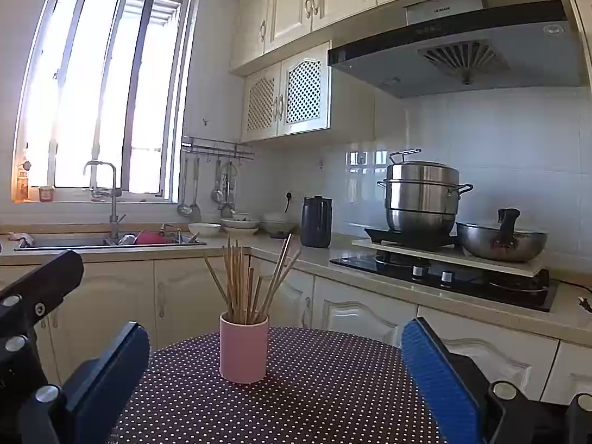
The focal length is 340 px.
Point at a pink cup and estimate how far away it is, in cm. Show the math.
Position in the image: (241, 344)
Endpoints: (219, 348), (267, 350)
Apparent size = √((267 − 219)² + (350 − 348)²) = 48 px
True size ≈ 7.7 cm
Depth = focal length × true size / apparent size = 340 × 7.7 / 48 = 54.5 cm
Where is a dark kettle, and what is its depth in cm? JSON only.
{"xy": [317, 210], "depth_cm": 148.5}
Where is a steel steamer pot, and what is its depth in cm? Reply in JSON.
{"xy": [423, 192], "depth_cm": 102.1}
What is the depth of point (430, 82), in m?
1.191
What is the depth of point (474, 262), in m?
0.801
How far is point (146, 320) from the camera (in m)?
1.176
